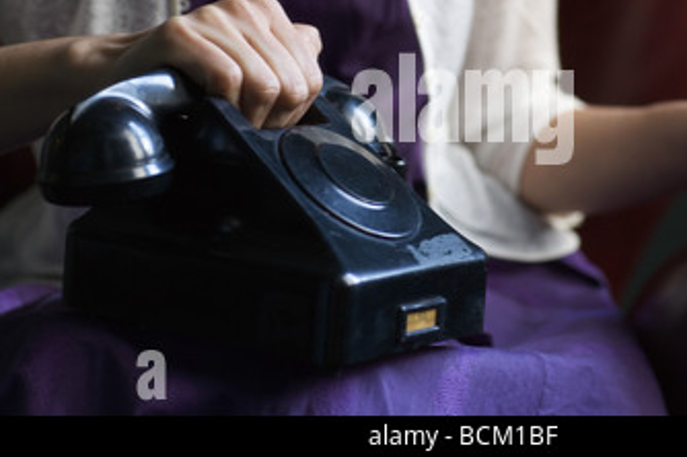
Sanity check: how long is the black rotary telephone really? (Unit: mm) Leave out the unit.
224
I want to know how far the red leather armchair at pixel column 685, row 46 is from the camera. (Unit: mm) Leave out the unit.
1454
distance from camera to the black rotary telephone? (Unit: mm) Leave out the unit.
890
